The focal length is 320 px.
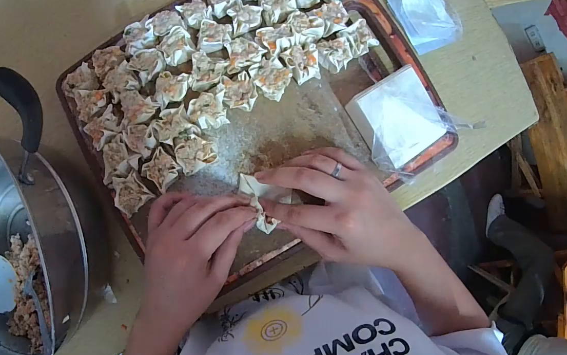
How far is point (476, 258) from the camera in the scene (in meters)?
1.46

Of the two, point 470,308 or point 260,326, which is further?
point 470,308

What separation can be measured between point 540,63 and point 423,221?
99.8 centimetres

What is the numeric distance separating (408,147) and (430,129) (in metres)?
0.03

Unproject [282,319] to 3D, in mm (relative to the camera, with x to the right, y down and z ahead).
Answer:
(0, 123, 255)

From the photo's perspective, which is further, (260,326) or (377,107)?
(377,107)

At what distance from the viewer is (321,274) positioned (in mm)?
340

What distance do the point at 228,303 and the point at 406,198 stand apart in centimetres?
23.2

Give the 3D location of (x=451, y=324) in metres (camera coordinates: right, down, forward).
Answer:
(0.203, 0.169, 0.306)

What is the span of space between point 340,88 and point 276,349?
257mm

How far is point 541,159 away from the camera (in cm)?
117.8

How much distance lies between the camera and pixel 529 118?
0.38 metres

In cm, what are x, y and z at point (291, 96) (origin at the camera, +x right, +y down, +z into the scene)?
(0.9, -8.2, 31.1)

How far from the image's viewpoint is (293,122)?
31.1 centimetres

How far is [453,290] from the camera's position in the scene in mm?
300

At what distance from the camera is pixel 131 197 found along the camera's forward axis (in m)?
0.27

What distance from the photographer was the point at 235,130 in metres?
0.30

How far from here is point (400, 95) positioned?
0.29m

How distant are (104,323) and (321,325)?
9.77 inches

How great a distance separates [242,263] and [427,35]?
0.35 m
